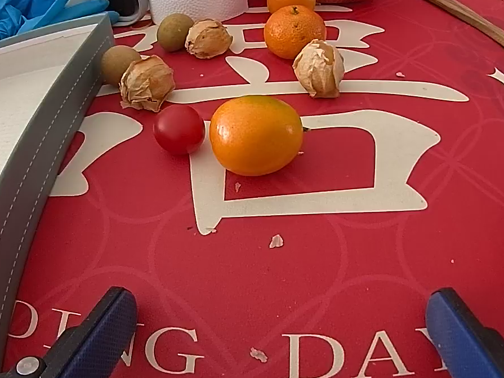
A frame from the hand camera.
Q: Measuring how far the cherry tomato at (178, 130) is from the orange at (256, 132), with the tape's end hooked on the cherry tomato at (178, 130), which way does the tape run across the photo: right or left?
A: Right
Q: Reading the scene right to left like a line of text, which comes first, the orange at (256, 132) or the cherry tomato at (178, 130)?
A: The orange
